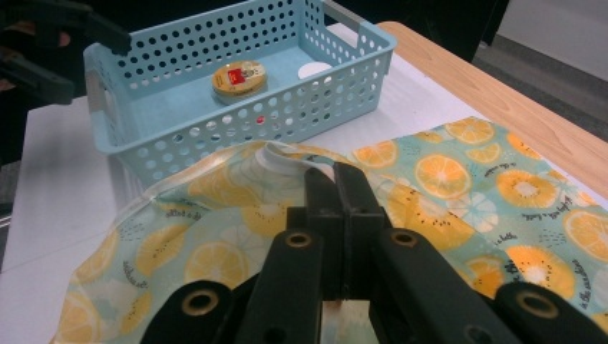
Q: Can you estimate how far the point at column 506, row 69 is from the point at column 66, row 174?
A. 176cm
B. 249cm
A: A.
Q: camera to the point at column 184, row 42 distance pls
A. 81cm
B. 40cm
C. 165cm
A: B.
Q: Out of the point at column 420, row 155 and the point at column 506, row 69, which is closer in?
A. the point at column 420, row 155
B. the point at column 506, row 69
A: A.
